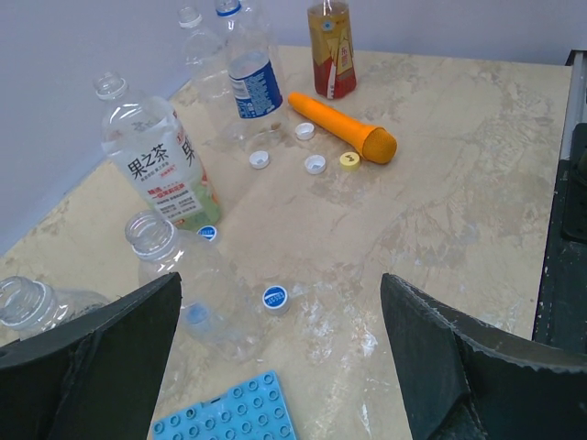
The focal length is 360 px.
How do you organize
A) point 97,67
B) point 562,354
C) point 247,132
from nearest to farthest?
1. point 562,354
2. point 247,132
3. point 97,67

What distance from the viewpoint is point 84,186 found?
61.6 cm

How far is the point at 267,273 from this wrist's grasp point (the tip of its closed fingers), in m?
0.295

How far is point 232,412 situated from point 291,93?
0.503 meters

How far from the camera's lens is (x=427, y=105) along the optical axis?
578 millimetres

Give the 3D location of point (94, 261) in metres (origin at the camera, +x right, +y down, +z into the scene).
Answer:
(-0.290, 0.055, 0.503)

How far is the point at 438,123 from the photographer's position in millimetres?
548

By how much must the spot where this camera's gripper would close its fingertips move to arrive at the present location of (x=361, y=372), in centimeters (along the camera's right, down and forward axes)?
(6.9, 12.2, 20.0)

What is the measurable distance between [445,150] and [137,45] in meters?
0.604

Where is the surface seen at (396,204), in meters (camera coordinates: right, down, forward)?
(0.127, -0.024, 0.466)

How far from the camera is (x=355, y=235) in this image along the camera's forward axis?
450 millimetres

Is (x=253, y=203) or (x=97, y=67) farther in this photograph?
(x=97, y=67)

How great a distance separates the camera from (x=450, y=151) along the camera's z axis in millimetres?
508

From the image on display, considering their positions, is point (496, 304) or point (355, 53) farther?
point (355, 53)

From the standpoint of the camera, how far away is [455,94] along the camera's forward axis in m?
0.583

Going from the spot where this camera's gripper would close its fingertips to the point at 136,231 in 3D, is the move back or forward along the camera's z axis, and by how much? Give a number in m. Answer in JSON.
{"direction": "forward", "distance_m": 0.088}

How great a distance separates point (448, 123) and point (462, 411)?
54.1cm

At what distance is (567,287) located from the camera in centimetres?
35.9

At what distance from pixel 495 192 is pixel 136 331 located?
1.508ft

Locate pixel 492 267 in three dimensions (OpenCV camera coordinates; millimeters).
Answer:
(213, 49, 390)

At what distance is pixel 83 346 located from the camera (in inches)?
3.18

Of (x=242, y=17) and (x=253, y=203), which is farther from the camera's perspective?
(x=253, y=203)

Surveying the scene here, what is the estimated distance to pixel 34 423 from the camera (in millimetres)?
66

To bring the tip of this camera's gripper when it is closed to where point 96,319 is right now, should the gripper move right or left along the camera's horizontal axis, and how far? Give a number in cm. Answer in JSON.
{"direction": "left", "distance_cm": 4.6}

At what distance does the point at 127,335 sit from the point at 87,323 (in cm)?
1.2

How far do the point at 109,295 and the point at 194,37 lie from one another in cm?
36.6

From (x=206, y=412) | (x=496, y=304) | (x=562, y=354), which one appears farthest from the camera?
(x=496, y=304)
